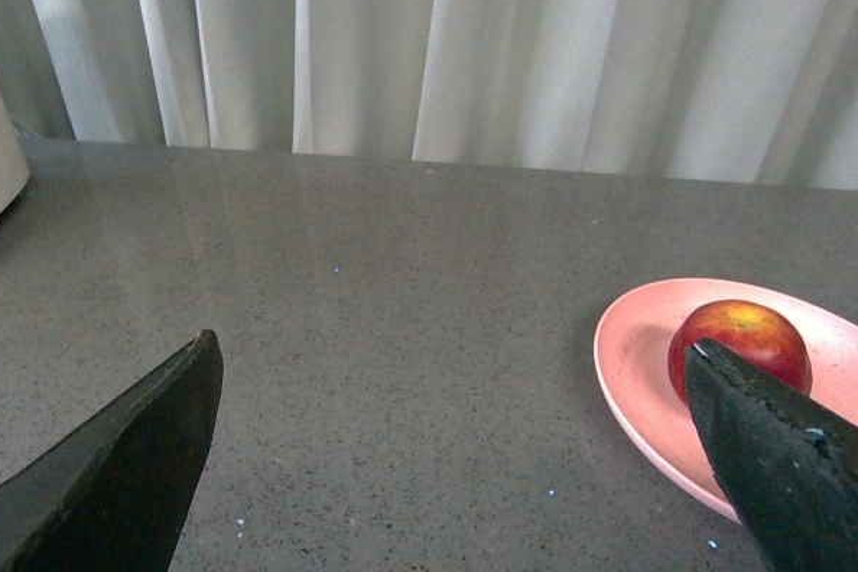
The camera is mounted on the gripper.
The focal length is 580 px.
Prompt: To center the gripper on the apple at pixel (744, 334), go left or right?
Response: My answer: right.

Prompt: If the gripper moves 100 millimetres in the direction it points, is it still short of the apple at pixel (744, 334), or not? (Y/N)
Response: Y

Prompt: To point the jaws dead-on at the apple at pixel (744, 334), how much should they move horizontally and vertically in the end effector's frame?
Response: You'd move 208 millimetres right and 161 millimetres down.

